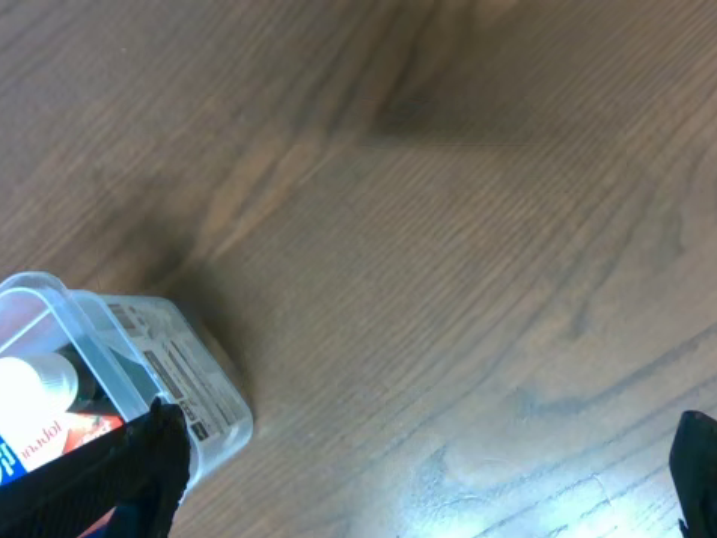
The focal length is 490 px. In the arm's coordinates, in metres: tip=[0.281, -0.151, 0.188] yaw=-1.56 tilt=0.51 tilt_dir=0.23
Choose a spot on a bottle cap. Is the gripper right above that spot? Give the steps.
Bottle cap: pixel (27, 386)
Going straight down, the gripper lands at: (470, 352)
Error right in the picture ≈ -0.177 m
Error up in the picture ≈ -0.007 m
Picture right, in the arm's axes = (cos(yaw), sin(yaw)) = (cos(-1.56), sin(-1.56)) = (0.011, -1.000)
Picture up, in the arm's axes = (-sin(yaw), cos(yaw)) = (1.000, 0.011)
Move = error right · picture right + error up · picture up = -0.177 · (0.011, -1.000) + (-0.007) · (1.000, 0.011) = (-0.009, 0.177) m
Target = tip + move = (0.281, -0.151) + (-0.009, 0.177) = (0.272, 0.026) m
Distance to move = √((-0.009)² + 0.177²) = 0.177 m
Lined up (within 0.02 m)? 0.177 ≥ 0.02, so no
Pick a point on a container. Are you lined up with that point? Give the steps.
Container: pixel (127, 333)
Going straight down, the gripper lands at: (470, 352)
Error right in the picture ≈ -0.169 m
Error up in the picture ≈ 0.012 m
Picture right, in the arm's axes = (cos(yaw), sin(yaw)) = (cos(-1.56), sin(-1.56)) = (0.011, -1.000)
Picture up, in the arm's axes = (-sin(yaw), cos(yaw)) = (1.000, 0.011)
Move = error right · picture right + error up · picture up = -0.169 · (0.011, -1.000) + 0.012 · (1.000, 0.011) = (0.010, 0.169) m
Target = tip + move = (0.281, -0.151) + (0.010, 0.169) = (0.291, 0.018) m
Distance to move = √(0.010² + 0.169²) = 0.169 m
Lined up (within 0.02 m)? 0.169 ≥ 0.02, so no
